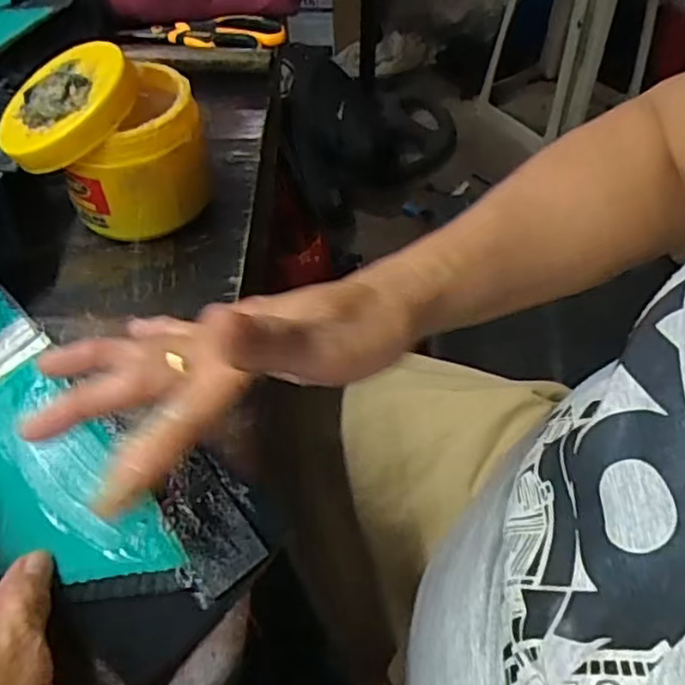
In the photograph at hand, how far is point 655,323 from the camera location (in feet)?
0.719

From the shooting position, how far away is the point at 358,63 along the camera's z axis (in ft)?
6.194

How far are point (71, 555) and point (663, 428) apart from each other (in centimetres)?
23.8

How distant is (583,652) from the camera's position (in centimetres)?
19.5

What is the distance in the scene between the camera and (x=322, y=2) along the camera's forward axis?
6.035ft

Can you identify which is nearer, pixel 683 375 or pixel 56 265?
pixel 683 375

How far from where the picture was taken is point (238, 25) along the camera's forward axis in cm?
61.0

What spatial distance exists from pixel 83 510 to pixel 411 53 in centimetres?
191.1

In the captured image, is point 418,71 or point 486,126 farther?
point 418,71

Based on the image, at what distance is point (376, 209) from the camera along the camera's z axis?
1.509 metres

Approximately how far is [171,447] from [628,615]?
0.162m

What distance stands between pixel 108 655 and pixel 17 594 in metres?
0.044

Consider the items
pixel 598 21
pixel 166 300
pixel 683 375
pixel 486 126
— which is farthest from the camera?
pixel 486 126

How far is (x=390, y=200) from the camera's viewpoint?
5.013ft

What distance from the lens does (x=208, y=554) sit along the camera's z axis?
0.282m

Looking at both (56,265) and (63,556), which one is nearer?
(63,556)

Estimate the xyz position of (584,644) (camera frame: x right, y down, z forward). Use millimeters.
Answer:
(71, 88, 197)

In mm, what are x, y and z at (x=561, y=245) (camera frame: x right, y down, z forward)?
(110, -49, 318)

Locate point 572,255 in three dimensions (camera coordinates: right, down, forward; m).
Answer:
(0.116, -0.044, 0.321)

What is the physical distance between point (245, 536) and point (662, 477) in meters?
0.169

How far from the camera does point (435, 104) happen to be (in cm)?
184.7

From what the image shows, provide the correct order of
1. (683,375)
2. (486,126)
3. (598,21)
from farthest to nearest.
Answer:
(486,126), (598,21), (683,375)

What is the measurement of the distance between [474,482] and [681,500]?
243 mm
